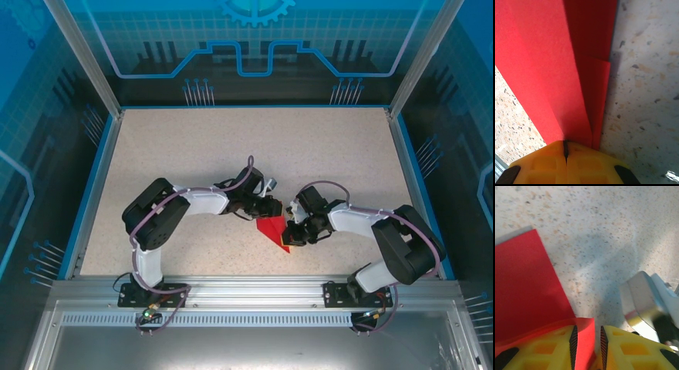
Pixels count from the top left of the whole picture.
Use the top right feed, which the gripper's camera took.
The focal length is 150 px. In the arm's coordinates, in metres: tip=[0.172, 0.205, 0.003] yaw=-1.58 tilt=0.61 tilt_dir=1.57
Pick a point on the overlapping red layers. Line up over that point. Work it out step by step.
Overlapping red layers: pixel (538, 57)
Where the gripper would land: (568, 148)
Gap right in the image ≈ -0.014 m
Gap up in the image ≈ 0.056 m
Image right, in the arm's axes = (cos(yaw), sin(yaw)) = (cos(-1.58), sin(-1.58)) = (-0.009, -1.000)
Image up, in the arm's axes = (-sin(yaw), cos(yaw)) = (1.000, -0.009)
Move = gap right * image right + gap up * image up = -0.014 * (-0.009, -1.000) + 0.056 * (1.000, -0.009) = (0.056, 0.013) m
Goal = tip + move = (0.172, 0.205) + (0.056, 0.013) = (0.228, 0.218) m
Distance to move = sqrt(0.056^2 + 0.013^2) = 0.057 m
Lined up before the move (within 0.02 m)? 0.057 >= 0.02, so no
